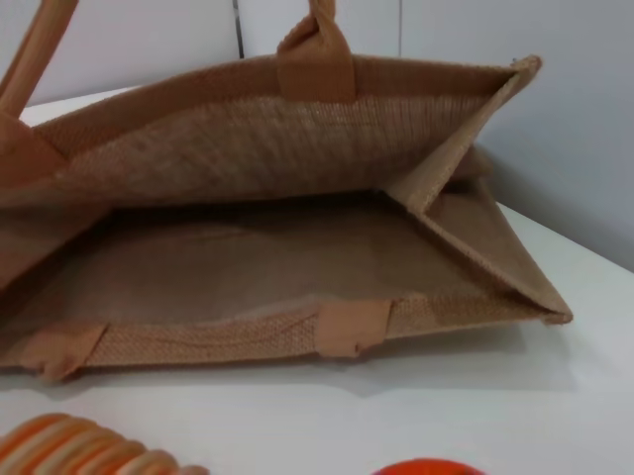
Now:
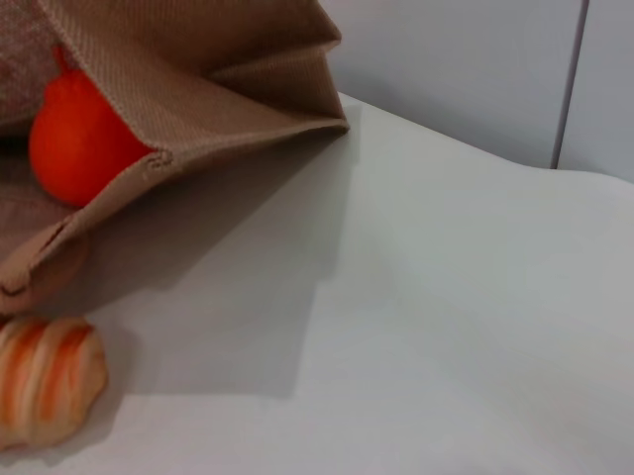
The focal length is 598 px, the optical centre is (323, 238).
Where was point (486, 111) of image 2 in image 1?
out of view
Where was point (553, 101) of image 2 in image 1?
out of view
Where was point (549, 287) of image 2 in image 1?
out of view
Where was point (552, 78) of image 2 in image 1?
out of view
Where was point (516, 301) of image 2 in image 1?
out of view
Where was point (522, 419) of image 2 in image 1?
out of view
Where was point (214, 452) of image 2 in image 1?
out of view
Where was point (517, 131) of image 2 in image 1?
out of view
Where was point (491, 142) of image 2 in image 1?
out of view
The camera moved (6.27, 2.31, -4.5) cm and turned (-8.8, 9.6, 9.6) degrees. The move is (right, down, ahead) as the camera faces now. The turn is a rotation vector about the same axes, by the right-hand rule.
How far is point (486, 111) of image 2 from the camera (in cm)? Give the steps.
Same point in image 1: out of view, so can't triangulate
Depth ≈ 36.9 cm
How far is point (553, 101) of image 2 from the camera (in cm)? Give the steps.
Same point in image 1: out of view, so can't triangulate
Depth ≈ 33.5 cm
